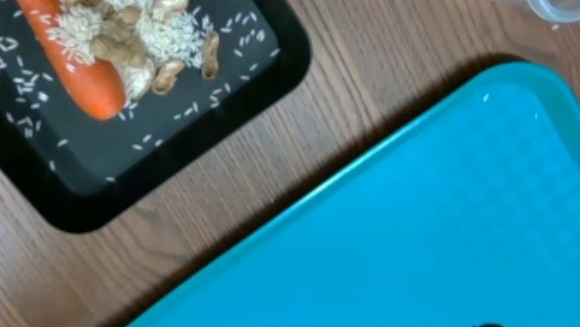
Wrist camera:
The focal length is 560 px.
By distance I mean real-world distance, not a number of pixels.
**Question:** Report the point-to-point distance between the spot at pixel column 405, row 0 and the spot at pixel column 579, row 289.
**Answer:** About 10.4 in

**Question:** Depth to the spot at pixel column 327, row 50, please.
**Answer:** About 14.4 in

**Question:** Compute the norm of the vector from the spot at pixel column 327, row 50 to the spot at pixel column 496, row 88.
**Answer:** About 4.7 in

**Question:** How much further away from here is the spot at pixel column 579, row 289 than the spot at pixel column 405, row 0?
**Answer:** About 3.8 in

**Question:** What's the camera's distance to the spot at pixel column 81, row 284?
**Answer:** About 14.7 in

